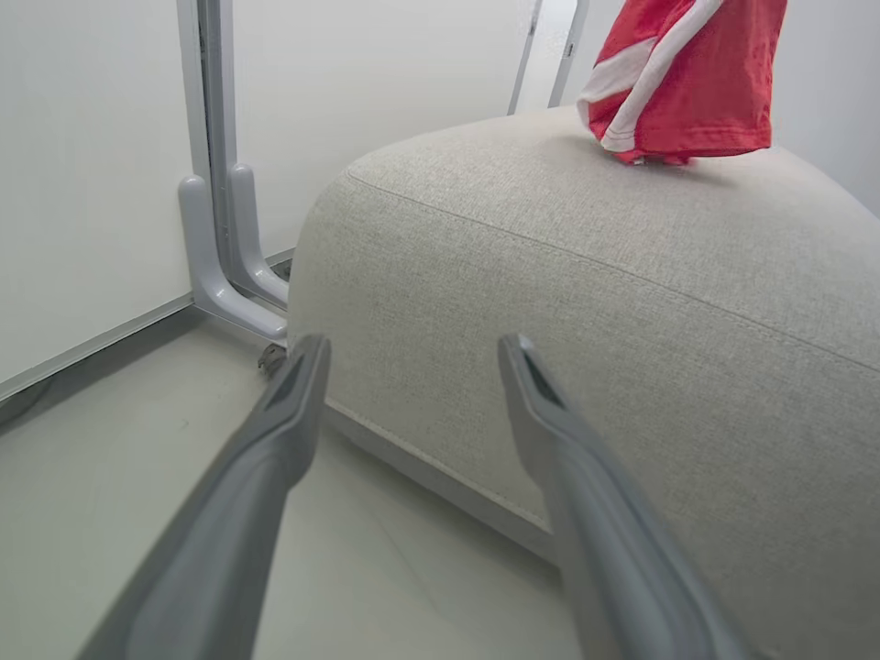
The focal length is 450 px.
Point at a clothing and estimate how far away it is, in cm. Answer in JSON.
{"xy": [679, 82], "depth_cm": 36.0}
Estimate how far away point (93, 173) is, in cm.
44.9
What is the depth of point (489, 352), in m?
0.321
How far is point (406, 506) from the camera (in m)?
0.498
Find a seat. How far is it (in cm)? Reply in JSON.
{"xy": [665, 303], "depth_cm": 27.3}
